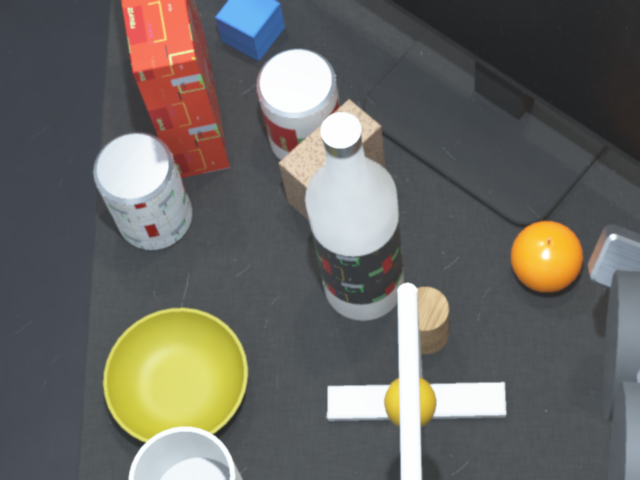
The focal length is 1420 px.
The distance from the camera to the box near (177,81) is 1.25 m.
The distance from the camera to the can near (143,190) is 1.28 m.
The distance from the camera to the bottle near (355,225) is 1.15 m.
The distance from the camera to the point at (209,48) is 1.47 m.
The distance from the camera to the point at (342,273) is 1.23 m.
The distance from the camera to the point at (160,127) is 1.31 m.
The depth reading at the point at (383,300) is 1.30 m.
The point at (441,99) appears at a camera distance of 1.41 m.
